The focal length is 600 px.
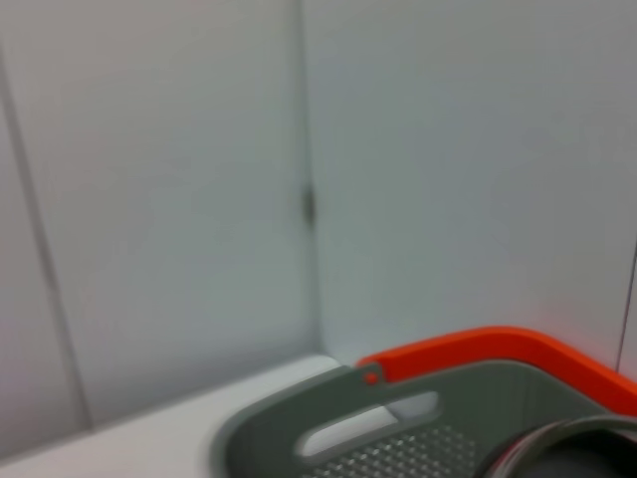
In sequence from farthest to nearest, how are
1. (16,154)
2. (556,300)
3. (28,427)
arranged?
(28,427), (16,154), (556,300)

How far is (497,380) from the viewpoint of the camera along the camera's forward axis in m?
0.438

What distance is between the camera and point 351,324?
0.704 meters

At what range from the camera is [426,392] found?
0.430 m

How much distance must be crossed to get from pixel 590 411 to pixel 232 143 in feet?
1.458

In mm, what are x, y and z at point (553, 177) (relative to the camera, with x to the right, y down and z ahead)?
(156, -43, 414)

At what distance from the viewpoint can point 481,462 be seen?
1.502ft

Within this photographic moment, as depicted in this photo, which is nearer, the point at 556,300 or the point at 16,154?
the point at 556,300

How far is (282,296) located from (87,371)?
243mm

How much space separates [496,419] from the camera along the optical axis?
1.482 ft

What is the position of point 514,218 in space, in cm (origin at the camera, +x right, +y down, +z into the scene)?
(14.2, -1.7, 45.3)

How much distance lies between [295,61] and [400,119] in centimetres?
17.8

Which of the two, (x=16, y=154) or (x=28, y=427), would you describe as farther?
(x=28, y=427)

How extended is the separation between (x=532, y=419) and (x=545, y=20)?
277mm

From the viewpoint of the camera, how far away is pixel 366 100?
22.77 inches

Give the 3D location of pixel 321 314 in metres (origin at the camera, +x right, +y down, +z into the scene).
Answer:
(-0.003, 0.092, 0.763)

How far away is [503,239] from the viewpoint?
468mm

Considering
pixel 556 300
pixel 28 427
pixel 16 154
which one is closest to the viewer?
pixel 556 300

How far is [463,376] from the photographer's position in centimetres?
43.4

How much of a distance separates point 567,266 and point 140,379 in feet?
1.722

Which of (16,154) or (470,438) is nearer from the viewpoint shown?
(470,438)

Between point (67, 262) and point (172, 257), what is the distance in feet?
0.359

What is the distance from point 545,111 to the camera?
0.409 m
